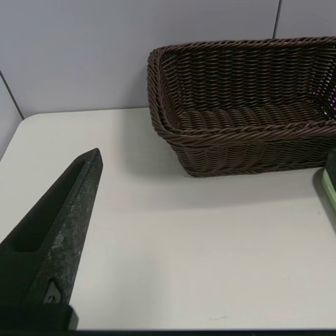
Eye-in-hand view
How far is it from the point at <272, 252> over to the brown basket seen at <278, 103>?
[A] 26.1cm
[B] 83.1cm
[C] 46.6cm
[A] 26.1cm
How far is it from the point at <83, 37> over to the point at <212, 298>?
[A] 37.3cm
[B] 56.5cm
[A] 37.3cm
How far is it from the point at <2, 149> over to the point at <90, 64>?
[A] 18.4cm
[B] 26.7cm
[A] 18.4cm
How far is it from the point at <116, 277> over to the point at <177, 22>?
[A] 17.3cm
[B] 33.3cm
[B] 33.3cm
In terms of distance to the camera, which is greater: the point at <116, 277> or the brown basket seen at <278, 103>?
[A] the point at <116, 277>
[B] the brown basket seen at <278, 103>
[B] the brown basket seen at <278, 103>
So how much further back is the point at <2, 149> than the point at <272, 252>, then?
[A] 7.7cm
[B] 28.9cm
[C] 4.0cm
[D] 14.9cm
[D] 14.9cm
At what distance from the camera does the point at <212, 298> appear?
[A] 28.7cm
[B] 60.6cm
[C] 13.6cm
[A] 28.7cm
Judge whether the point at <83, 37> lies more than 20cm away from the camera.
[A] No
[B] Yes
[B] Yes
